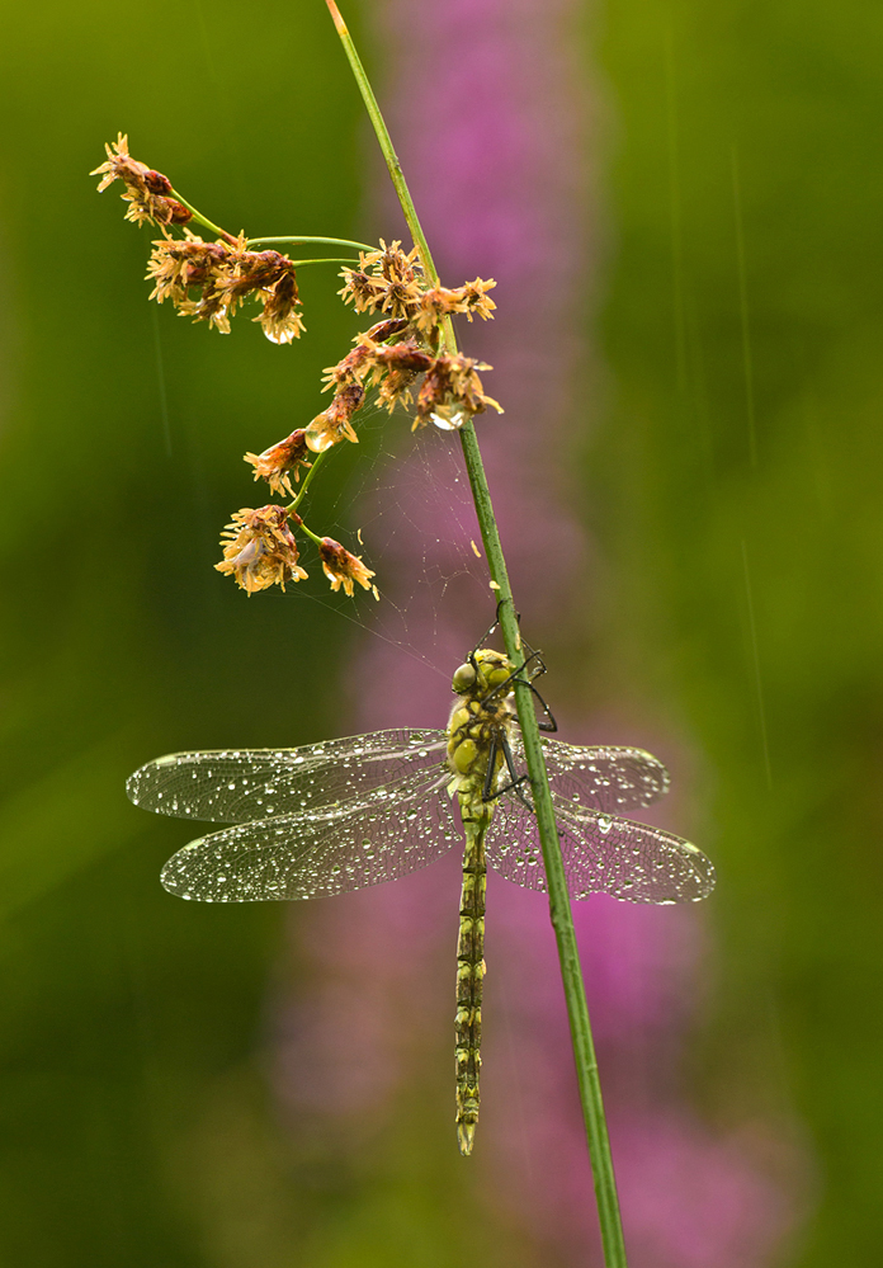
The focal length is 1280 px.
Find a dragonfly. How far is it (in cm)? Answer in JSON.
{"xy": [416, 824], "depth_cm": 13.0}
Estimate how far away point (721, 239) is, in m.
0.192
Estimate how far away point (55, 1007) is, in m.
0.181
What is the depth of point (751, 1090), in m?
0.170
